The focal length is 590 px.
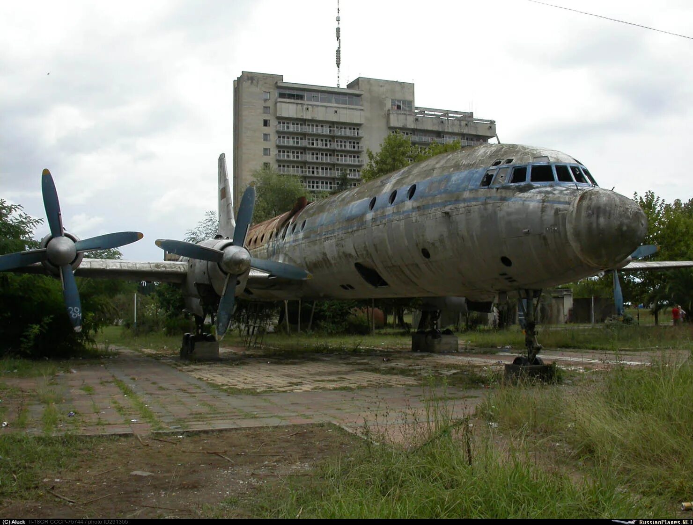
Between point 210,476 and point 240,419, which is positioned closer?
point 210,476

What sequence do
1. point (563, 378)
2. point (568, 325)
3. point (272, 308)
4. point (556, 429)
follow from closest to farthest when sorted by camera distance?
point (556, 429) < point (563, 378) < point (272, 308) < point (568, 325)

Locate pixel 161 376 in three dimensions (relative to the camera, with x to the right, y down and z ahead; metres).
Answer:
(-4.29, 2.65, 13.77)

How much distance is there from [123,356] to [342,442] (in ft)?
49.9

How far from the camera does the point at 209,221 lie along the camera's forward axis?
5212 cm

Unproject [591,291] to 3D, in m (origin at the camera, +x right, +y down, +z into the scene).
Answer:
(19.79, 2.39, 48.00)

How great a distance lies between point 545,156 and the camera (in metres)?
11.4

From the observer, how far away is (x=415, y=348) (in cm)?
2053

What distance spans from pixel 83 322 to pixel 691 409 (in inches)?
700

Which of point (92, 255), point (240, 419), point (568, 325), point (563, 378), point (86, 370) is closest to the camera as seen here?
point (240, 419)

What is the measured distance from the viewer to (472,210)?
11.7 metres

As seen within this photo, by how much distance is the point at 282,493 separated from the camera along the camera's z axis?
4.59m

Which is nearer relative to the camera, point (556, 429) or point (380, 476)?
point (380, 476)

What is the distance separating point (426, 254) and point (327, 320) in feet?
66.3

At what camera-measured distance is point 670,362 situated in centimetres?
827

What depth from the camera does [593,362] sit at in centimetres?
1524

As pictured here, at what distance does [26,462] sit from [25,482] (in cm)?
64

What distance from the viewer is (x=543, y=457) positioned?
5496 mm

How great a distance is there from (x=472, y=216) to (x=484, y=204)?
36 cm

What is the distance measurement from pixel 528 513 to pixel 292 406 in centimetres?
561

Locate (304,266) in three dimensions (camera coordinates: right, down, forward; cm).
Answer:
(-127, 11, 1797)

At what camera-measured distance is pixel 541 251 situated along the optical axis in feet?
34.4

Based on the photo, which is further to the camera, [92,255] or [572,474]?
[92,255]
